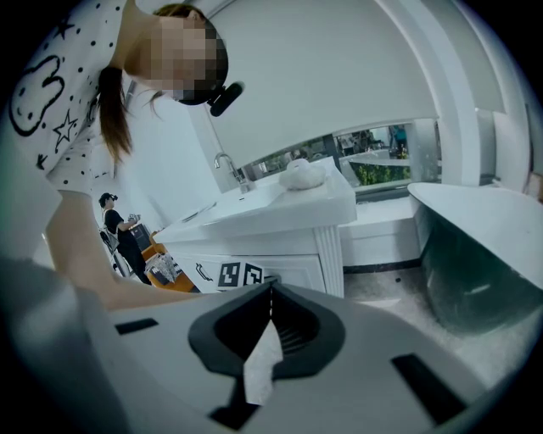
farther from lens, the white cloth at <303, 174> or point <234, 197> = point <234, 197>
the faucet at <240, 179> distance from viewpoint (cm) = 71.8
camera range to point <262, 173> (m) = 1.425
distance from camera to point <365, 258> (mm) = 733
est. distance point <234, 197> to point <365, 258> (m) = 0.959
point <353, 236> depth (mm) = 697
